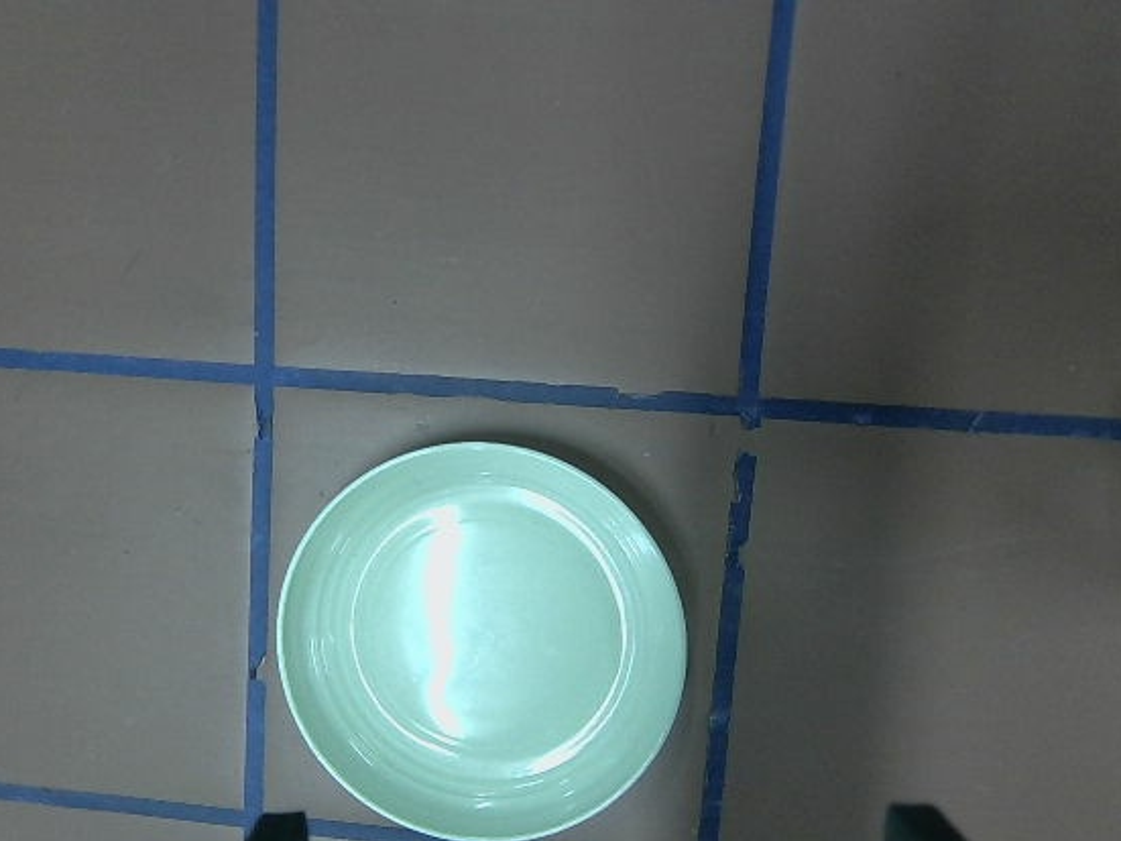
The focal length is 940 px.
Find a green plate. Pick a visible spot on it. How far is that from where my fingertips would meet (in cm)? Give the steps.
Where the fingertips would meet: pixel (588, 830), depth ≈ 16.0 cm
Green plate: pixel (481, 640), depth ≈ 48.3 cm
Forward = object depth - fingertip depth = 48.3 - 16.0 = 32.3 cm
Right of the fingertips ≈ -3.2 cm
Down from the fingertips ≈ 2.0 cm
Total distance = √(forward² + right² + down²) = √(32.3² + (-3.2)² + 2.0²) = 32.5 cm
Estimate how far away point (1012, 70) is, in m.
0.425
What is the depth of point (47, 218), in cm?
47.7
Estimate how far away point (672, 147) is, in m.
0.443
